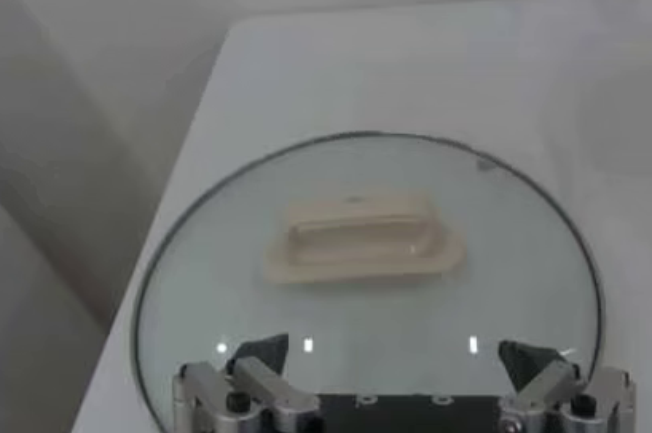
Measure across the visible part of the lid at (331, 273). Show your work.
True size ≈ 28.3 cm
Edges: (140, 293), (585, 247)
Size in the image = sqrt((585 - 140)^2 + (293 - 247)^2) = 447 px
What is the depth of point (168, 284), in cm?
33.3
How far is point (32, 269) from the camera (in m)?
0.625
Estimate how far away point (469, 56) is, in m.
0.495
